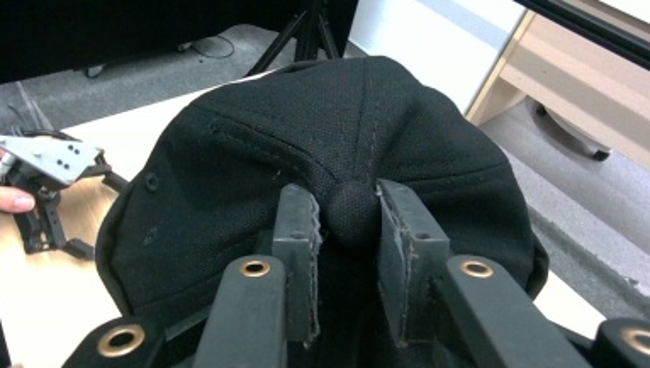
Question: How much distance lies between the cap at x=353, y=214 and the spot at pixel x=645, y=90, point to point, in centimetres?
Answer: 143.9 centimetres

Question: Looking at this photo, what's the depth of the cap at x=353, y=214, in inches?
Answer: 3.8 inches

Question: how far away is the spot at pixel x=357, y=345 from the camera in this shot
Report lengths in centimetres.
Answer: 10.8 centimetres

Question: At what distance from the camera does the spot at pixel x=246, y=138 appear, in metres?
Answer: 0.113 metres

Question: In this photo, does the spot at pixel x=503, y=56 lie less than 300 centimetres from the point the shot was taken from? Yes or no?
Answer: yes

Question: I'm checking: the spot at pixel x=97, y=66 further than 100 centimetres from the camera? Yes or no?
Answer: yes

